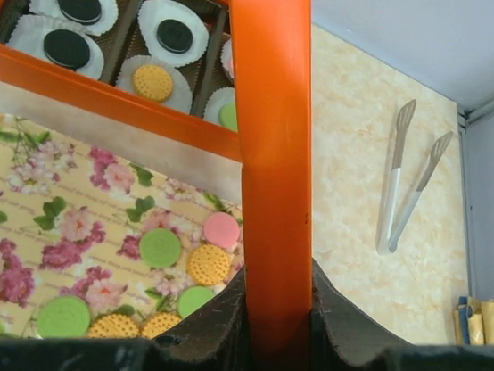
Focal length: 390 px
Would swinging the camera left bring the green cookie @ <160, 243> closer to the middle of the image?

yes

If the green cookie @ <160, 243> swapped spots with whatever lies at the centre of the frame, would the centre item head right or left?

left

